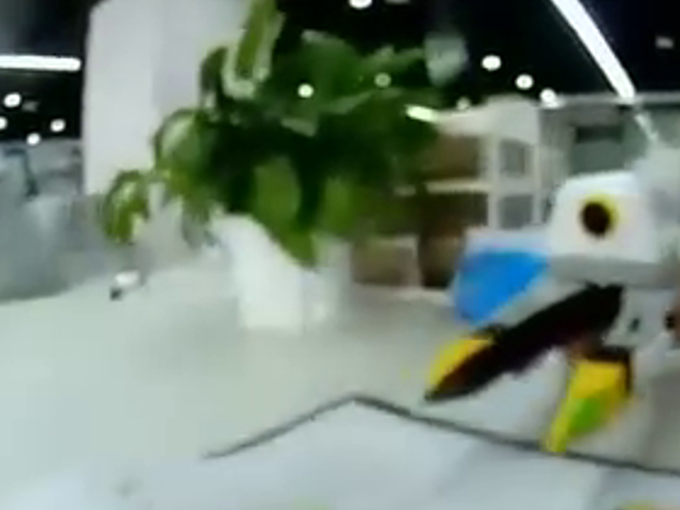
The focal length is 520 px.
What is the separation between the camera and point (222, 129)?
516 mm

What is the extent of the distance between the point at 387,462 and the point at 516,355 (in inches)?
3.83

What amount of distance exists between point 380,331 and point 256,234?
0.561 ft

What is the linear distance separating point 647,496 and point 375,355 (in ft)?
0.959

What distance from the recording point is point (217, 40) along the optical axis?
3.262m

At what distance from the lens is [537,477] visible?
0.234 meters

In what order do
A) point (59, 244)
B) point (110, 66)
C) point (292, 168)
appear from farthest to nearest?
point (110, 66)
point (59, 244)
point (292, 168)

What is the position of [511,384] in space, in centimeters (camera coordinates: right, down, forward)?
(12.5, 9.8, 36.1)

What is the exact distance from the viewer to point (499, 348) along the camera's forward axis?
277 mm

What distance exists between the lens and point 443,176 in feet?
2.081

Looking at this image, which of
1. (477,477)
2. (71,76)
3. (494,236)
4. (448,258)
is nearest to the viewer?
(477,477)

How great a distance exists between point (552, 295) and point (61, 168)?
5709 mm

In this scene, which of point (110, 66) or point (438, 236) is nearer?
point (438, 236)

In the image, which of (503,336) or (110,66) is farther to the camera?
(110,66)

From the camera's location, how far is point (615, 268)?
0.276 metres

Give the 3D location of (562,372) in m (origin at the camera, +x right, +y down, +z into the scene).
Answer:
(0.171, 0.093, 0.368)

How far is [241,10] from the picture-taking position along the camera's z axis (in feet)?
11.183

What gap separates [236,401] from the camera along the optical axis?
38.2 centimetres

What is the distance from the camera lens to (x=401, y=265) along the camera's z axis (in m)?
0.709

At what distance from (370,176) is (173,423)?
303 millimetres

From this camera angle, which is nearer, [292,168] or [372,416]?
[372,416]

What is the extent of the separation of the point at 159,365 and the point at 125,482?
0.722 feet

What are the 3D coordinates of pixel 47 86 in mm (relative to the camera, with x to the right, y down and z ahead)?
(-3178, -1718, 4591)
